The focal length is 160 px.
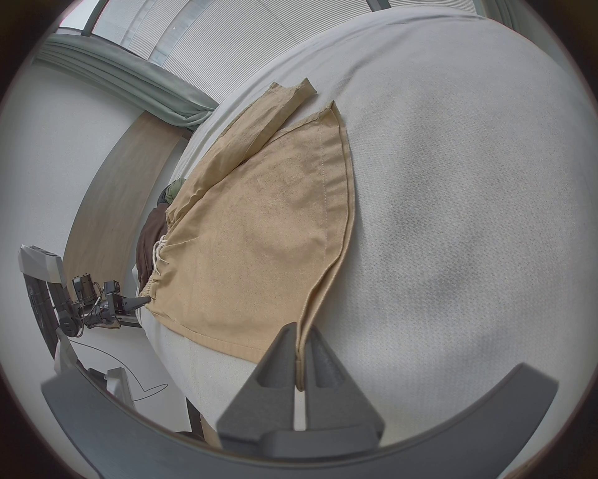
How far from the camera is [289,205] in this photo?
0.14m

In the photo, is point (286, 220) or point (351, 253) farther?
point (286, 220)

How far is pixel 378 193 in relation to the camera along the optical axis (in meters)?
0.10

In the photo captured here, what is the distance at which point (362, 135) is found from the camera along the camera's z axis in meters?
0.12

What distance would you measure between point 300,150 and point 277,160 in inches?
1.15

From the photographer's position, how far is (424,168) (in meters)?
0.08

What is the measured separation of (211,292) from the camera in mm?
175

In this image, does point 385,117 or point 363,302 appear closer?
point 363,302

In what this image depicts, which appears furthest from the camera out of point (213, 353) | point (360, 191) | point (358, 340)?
point (213, 353)

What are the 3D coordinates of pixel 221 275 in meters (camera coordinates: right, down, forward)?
(-0.088, 0.041, 0.172)

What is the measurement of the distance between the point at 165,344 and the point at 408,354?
0.43 metres

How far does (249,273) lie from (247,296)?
2.1 centimetres

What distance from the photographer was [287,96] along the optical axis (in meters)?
0.19

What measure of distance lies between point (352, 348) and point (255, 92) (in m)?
0.63

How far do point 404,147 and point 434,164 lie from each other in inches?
1.01

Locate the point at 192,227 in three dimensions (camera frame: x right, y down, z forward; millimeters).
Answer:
(-187, -22, 253)

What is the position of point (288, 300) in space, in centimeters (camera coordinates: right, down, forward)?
(-0.7, 4.4, 11.3)

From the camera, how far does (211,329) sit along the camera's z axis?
0.16 meters

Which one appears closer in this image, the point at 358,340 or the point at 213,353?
the point at 358,340

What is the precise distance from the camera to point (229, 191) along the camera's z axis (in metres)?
0.22

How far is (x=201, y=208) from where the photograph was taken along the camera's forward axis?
24.8 centimetres

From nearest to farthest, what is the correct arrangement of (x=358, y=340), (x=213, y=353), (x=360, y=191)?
1. (x=358, y=340)
2. (x=360, y=191)
3. (x=213, y=353)
